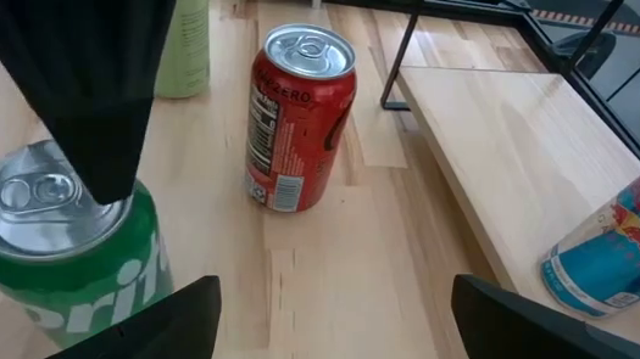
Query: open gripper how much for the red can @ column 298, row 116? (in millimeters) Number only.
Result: 60
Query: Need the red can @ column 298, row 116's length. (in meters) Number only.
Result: 0.126
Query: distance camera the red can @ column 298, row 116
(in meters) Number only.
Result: 0.228
